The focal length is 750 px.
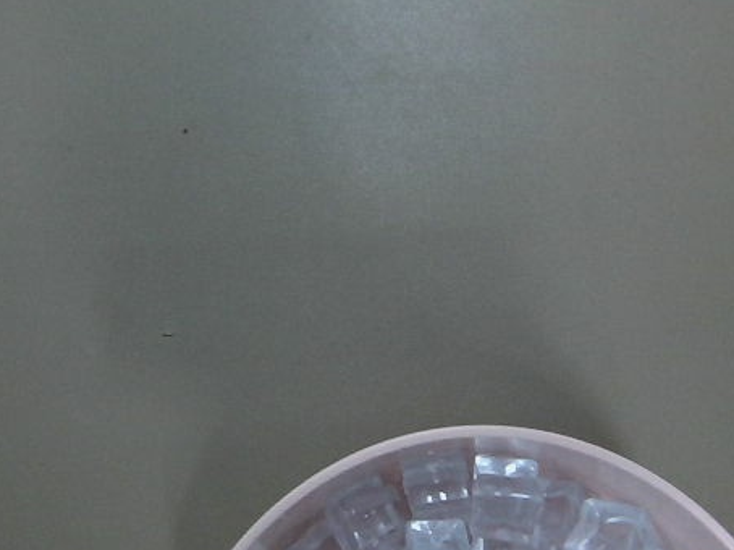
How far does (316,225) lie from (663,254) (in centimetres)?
15.9

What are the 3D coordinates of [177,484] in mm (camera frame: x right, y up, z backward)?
(-83, -92, -323)

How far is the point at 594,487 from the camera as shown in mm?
254

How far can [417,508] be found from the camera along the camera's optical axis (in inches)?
10.11

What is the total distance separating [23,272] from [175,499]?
0.410 ft

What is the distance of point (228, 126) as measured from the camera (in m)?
0.354

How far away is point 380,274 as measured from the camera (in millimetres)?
342

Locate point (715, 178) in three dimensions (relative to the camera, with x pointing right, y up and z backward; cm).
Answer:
(16.1, 4.4, -35.1)

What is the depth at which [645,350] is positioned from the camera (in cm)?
33.6

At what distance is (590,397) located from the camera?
0.332 meters

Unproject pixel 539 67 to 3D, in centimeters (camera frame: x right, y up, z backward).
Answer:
(8.2, 9.9, -36.1)

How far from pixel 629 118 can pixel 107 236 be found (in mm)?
249

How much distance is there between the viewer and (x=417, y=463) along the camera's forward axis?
251 millimetres

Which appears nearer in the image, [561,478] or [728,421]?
[561,478]

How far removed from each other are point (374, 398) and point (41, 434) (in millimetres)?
149

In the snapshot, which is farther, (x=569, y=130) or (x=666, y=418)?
(x=569, y=130)

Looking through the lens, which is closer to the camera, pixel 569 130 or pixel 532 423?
pixel 532 423

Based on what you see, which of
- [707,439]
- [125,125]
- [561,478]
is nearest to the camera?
[561,478]

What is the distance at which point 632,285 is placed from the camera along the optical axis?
342 mm

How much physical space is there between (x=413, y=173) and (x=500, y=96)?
0.185 ft

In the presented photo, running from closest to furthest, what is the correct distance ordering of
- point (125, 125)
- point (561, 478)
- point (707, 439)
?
point (561, 478), point (707, 439), point (125, 125)

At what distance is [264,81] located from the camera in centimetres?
35.9
